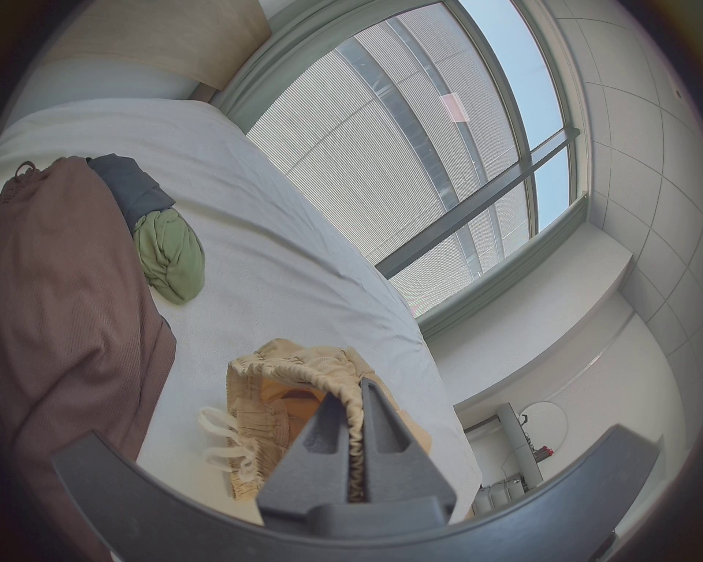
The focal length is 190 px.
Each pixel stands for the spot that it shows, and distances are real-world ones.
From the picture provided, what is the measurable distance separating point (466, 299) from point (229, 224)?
197.9 cm

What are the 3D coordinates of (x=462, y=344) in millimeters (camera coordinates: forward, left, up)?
(1789, -1194, -676)

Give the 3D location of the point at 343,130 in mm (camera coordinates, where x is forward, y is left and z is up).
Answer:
(929, 41, 879)

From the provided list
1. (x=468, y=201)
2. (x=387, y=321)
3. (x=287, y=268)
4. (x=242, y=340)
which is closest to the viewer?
(x=242, y=340)

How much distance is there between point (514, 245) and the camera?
1.577 metres

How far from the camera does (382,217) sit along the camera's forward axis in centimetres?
133.8

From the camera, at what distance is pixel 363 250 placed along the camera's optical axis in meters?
1.496

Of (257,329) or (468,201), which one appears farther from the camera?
(468,201)

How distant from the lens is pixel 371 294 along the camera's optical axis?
0.883m

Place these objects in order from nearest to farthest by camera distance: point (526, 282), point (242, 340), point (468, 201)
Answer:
point (242, 340) < point (468, 201) < point (526, 282)

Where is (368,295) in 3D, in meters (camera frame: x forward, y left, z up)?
(0.845, -0.080, -0.064)

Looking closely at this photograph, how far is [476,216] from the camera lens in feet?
4.344

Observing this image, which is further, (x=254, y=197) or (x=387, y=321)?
(x=387, y=321)

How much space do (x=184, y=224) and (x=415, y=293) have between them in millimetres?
1780

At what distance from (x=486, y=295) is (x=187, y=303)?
2237mm

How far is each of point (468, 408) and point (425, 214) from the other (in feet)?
7.275

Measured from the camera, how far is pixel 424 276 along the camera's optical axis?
1.640 m

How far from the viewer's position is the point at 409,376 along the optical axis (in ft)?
2.152

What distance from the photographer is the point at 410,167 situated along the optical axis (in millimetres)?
1130

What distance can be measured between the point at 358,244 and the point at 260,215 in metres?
1.038

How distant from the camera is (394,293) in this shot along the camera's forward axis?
1.415m

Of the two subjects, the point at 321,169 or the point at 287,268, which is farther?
the point at 321,169

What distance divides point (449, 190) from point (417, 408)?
56.56 inches
